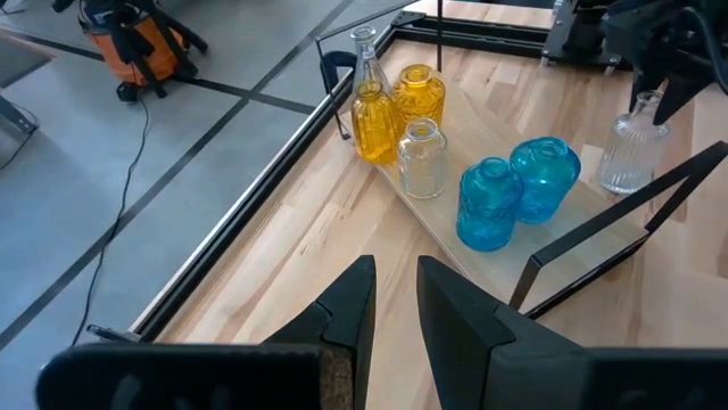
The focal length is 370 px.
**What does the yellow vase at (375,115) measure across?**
I'd estimate 6.6 cm.

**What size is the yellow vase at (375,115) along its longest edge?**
About 10.9 cm, I think.

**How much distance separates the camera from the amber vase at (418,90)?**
Close to 47.2 cm.

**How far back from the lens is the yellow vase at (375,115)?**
Approximately 46.8 cm.

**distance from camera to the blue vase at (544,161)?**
Its depth is about 36.9 cm.

